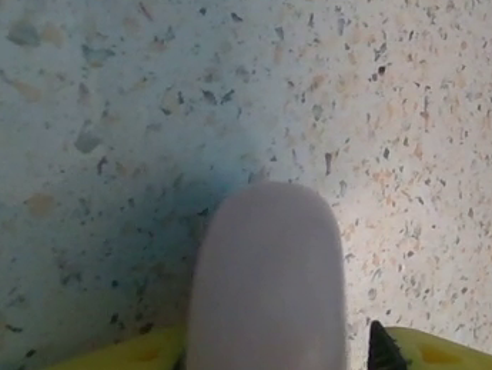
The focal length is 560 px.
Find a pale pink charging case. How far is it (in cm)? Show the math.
Location: (261, 265)
Opposite edges: (187, 337), (347, 337)
Size in the image = 347 - 187 = 160 px
Real size: about 2.0 cm
Distance from the camera = focal length * real size / size in the image = 560 * 2.0 / 160 = 7.0 cm
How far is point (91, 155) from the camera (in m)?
0.08
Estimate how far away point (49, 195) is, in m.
0.08
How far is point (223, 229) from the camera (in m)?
0.07
